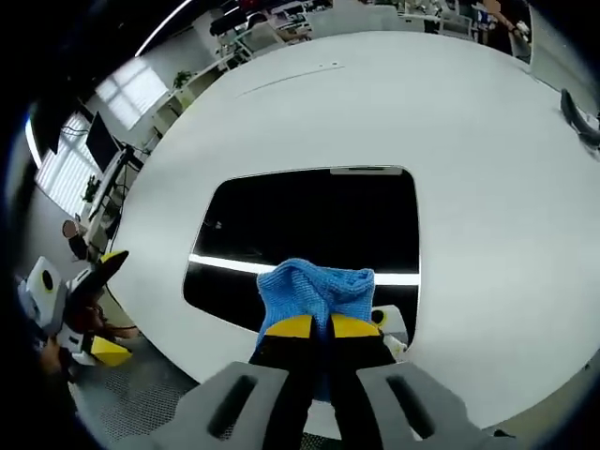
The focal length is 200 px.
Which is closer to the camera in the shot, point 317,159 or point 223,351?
point 223,351

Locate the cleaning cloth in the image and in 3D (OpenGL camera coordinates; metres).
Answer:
[316, 286], at (0.003, -0.032, -0.106)

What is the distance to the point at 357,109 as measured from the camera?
0.757 ft

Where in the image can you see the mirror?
[309,225]

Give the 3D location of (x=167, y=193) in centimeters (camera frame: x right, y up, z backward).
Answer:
(-27.6, 6.6, -30.0)

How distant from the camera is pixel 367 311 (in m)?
0.110

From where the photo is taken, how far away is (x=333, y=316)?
10.3 cm

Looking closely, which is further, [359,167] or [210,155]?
[210,155]

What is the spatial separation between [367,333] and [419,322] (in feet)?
0.174

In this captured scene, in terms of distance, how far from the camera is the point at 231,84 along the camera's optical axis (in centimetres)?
53.3

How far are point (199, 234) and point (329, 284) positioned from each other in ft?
0.593

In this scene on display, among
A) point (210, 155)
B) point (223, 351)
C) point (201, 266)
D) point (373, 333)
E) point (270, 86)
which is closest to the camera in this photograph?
point (373, 333)

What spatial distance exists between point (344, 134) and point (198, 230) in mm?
214

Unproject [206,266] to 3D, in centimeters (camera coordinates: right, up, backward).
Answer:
(-11.0, -4.1, -18.4)

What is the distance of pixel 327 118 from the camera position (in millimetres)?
237

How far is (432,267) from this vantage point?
0.406 ft

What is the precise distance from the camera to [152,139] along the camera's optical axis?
9.904 feet

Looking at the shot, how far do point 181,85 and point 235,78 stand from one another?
144.47 inches

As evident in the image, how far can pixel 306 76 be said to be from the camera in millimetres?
346
